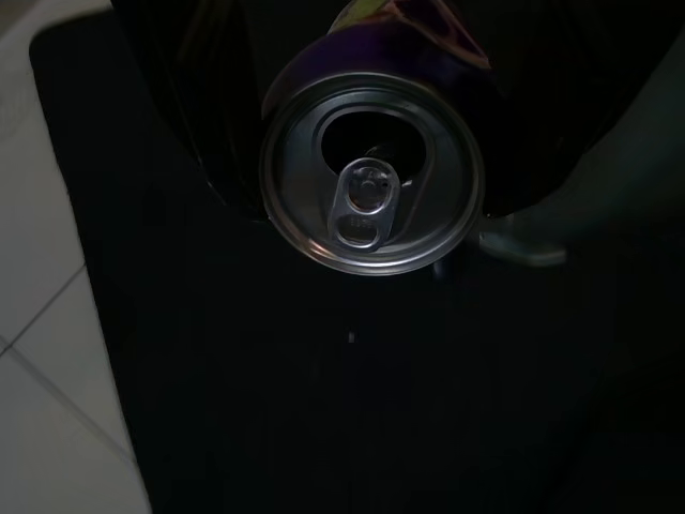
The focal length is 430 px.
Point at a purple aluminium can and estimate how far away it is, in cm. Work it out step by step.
Pixel: (381, 115)
Endpoints: (268, 130), (496, 142)
Size in pixels = sqrt((496 - 268)^2 + (142 - 130)^2) = 228 px
Physical size: about 4.4 cm
Distance = focal length * physical size / size in pixels = 430 * 4.4 / 228 = 8.3 cm
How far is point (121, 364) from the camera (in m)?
0.61
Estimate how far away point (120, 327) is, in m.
0.61
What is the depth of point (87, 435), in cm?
60.7
